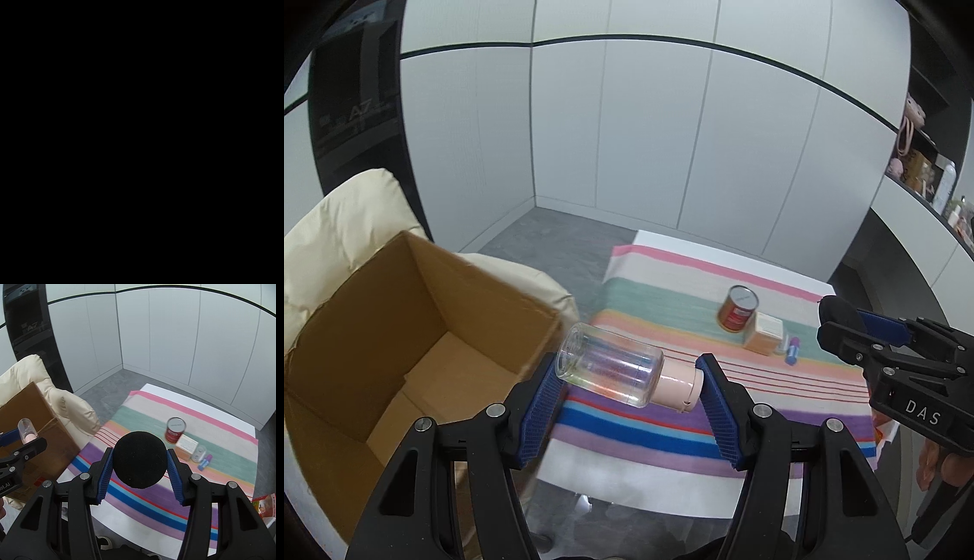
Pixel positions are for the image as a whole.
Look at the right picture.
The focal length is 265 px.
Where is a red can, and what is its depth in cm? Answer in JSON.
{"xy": [737, 309], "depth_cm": 39.6}
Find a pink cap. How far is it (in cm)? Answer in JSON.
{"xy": [676, 385], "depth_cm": 9.8}
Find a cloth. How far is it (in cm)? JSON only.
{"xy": [673, 293], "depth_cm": 48.0}
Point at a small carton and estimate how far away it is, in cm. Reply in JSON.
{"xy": [765, 334], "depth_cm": 36.7}
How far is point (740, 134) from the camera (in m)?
0.912
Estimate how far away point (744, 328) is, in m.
0.429
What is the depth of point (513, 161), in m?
1.214
